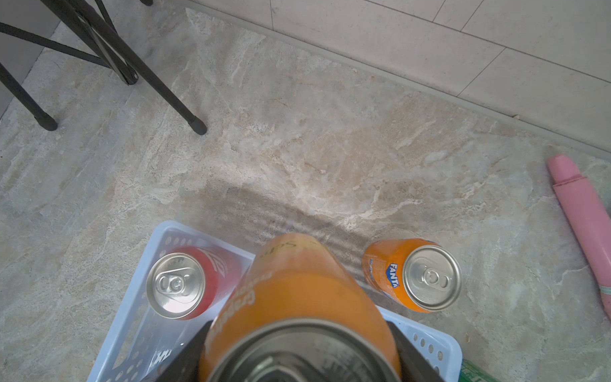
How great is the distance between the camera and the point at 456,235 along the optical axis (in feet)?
1.078

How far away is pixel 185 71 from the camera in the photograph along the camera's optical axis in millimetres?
381

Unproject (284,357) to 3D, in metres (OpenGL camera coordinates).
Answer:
(-0.006, -0.042, -0.059)

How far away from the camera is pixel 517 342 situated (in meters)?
0.300

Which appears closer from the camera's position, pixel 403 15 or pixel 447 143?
pixel 403 15

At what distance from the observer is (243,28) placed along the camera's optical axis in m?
0.396

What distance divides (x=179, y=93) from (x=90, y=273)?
0.945 ft

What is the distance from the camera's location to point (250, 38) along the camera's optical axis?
39.3cm

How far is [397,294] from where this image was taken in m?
0.215

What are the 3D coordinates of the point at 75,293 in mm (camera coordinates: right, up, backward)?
(-330, -136, -303)

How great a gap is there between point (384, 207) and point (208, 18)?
419 mm

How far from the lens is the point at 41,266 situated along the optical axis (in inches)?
12.19

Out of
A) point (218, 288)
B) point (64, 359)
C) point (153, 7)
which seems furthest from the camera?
point (153, 7)

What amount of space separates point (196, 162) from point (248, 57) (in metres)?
0.188

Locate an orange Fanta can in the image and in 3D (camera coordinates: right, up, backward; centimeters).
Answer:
(416,274), at (10.2, -7.2, -20.7)

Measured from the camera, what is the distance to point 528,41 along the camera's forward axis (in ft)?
0.930

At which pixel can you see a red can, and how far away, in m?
(180,285), 0.200 m

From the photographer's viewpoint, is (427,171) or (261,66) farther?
(261,66)

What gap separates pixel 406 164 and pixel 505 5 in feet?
0.603
